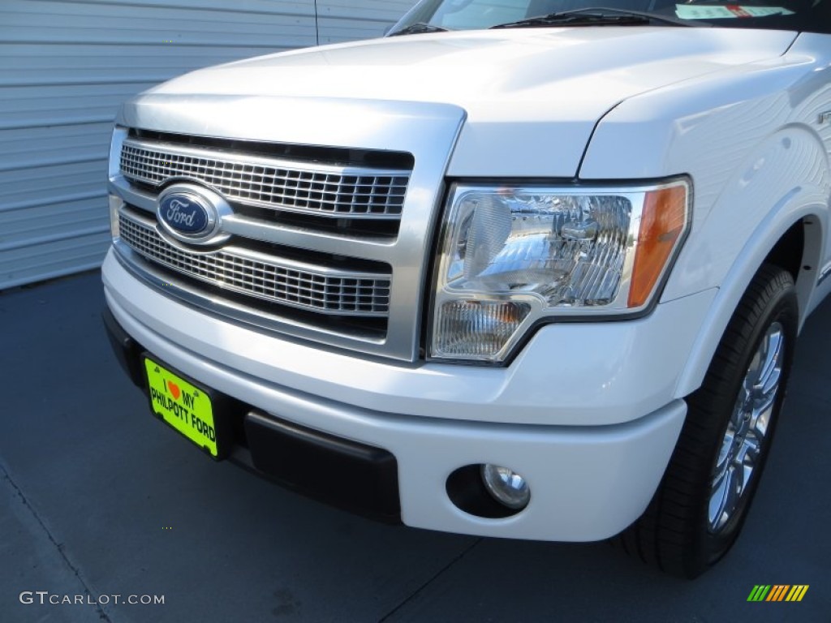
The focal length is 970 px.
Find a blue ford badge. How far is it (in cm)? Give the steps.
Pixel: (193, 213)
Opposite edges: (159, 202), (230, 234)
Span in pixels = √((230 - 159)² + (234 - 202)²) = 78 px
Real span ≈ 17.9 cm
Distance from the camera = focal length · real span / span in pixels = 970 · 17.9 / 78 = 222.6 cm
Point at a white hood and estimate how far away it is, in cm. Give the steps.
Pixel: (497, 81)
Opposite edges: (152, 92), (791, 41)
Span in pixels = √((791 - 152)² + (92 - 41)²) = 641 px
Real span ≈ 143.8 cm
Distance from the camera = focal length · real span / span in pixels = 970 · 143.8 / 641 = 217.6 cm
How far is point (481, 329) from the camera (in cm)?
192.3
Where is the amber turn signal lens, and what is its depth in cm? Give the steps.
Pixel: (656, 238)
Opposite edges: (635, 307), (673, 186)
Span in pixels = √((673 - 635)² + (307 - 186)²) = 127 px
Real span ≈ 24.4 cm
Distance from the camera = focal length · real span / span in pixels = 970 · 24.4 / 127 = 186.4 cm
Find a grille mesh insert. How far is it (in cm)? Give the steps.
Pixel: (273, 182)
Opposite edges: (120, 160), (402, 202)
Span in pixels = √((402 - 120)² + (202 - 160)²) = 285 px
Real span ≈ 60.9 cm
Distance from the camera = focal length · real span / span in pixels = 970 · 60.9 / 285 = 207.3 cm
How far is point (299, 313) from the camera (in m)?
2.116
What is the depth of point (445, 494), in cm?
200.4
